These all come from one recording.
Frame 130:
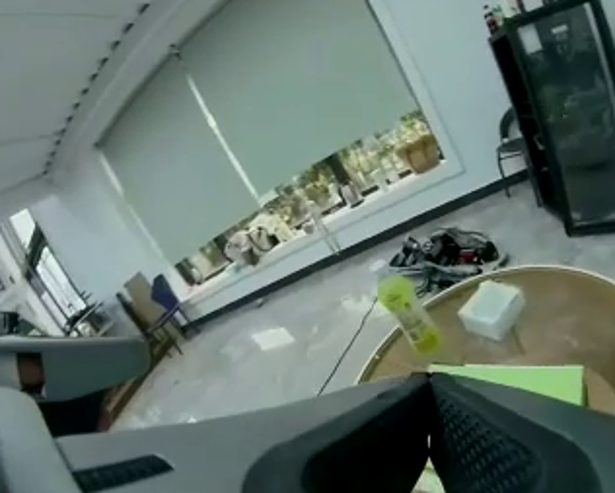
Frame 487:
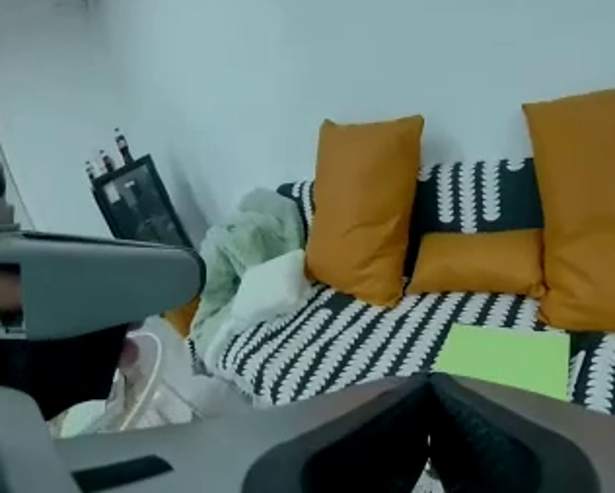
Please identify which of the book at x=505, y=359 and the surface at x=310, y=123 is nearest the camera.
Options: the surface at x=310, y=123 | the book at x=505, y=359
the book at x=505, y=359

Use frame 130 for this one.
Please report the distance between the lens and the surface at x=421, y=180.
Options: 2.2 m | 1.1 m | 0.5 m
2.2 m

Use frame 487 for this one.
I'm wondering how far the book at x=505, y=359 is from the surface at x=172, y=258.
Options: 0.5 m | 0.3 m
0.5 m

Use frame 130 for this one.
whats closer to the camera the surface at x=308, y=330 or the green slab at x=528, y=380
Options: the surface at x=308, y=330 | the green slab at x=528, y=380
the green slab at x=528, y=380

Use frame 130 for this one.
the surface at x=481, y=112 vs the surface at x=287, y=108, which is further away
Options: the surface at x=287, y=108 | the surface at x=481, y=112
the surface at x=287, y=108

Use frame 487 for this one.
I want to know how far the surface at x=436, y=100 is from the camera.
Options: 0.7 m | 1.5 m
0.7 m

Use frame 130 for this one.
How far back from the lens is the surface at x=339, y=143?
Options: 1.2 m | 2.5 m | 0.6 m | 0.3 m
2.5 m

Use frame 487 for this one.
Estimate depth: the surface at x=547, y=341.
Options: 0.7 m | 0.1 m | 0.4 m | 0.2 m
0.4 m

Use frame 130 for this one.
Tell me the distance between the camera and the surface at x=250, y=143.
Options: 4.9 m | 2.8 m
2.8 m

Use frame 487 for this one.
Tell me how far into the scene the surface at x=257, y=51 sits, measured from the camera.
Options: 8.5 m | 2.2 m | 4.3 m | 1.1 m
1.1 m

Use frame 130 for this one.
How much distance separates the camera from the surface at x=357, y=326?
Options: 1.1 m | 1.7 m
1.7 m

